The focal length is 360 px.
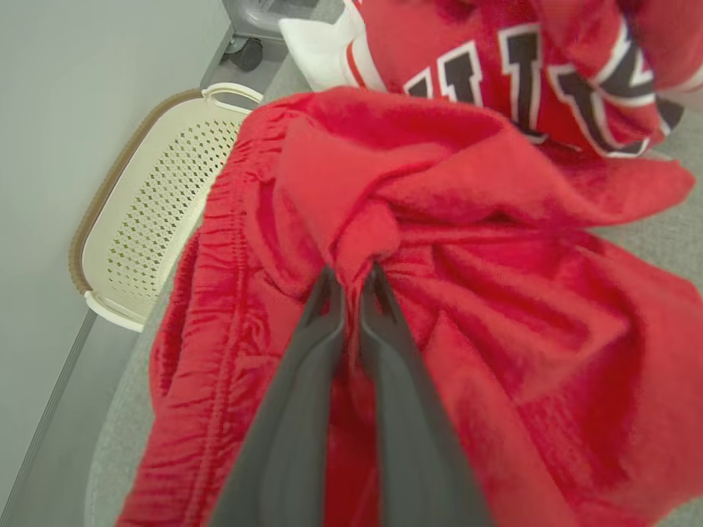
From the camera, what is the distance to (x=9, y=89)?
0.307m

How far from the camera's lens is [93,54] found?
376mm

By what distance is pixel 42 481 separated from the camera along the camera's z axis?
461 mm

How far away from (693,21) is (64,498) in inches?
28.00

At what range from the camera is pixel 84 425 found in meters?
0.483

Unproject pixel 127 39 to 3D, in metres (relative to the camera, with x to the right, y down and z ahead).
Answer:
(-0.273, -0.275, 0.410)

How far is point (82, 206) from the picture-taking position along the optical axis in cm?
42.0

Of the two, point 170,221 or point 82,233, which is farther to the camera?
point 170,221

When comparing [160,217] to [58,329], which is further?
[160,217]

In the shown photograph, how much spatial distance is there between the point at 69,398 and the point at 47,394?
4.9 cm

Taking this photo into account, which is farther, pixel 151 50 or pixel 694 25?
pixel 151 50

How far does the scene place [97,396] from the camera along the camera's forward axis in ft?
1.612

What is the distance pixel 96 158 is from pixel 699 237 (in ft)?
1.789

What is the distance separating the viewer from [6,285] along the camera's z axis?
1.169 ft

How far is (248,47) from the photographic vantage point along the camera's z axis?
635 mm

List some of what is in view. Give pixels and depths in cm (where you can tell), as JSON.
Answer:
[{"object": "garment", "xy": [501, 344]}, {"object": "cream perforated basket", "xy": [157, 212], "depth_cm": 49.8}]

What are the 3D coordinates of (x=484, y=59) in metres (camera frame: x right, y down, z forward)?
(0.037, -0.056, 0.097)

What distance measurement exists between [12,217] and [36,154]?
70mm
